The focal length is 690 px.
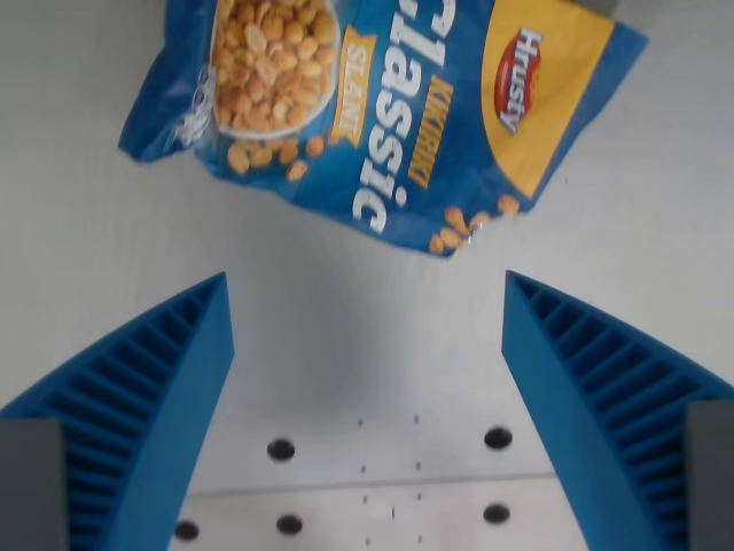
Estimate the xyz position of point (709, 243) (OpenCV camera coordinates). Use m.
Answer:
(0.193, -0.022, 0.398)

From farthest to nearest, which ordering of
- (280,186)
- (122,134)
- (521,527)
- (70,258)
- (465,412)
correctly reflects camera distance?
(521,527) → (465,412) → (70,258) → (280,186) → (122,134)

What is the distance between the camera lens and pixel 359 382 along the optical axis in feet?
1.417

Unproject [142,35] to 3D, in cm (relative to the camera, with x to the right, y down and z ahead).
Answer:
(-11.4, -12.4, 34.9)

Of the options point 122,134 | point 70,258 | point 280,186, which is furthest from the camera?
point 70,258

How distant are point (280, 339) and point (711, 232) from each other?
25.6cm

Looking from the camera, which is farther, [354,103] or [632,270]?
[632,270]

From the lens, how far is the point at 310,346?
421mm

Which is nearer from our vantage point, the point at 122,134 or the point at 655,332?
the point at 122,134

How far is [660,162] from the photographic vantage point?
1.243ft

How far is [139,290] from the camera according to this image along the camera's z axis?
0.405 metres

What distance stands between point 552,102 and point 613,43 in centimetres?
3.6

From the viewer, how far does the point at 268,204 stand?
15.17 inches

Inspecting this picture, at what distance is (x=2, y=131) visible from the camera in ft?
1.203

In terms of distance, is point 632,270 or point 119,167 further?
point 632,270

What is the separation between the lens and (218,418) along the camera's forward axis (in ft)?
1.446

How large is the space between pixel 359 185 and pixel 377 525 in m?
0.244

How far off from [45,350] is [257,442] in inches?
5.52

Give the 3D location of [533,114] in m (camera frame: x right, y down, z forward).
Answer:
(0.078, -0.081, 0.335)

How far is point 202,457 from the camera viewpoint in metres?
0.452

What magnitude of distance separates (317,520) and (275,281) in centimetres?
17.8

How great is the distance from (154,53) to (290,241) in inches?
4.71

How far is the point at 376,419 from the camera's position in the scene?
1.453 ft
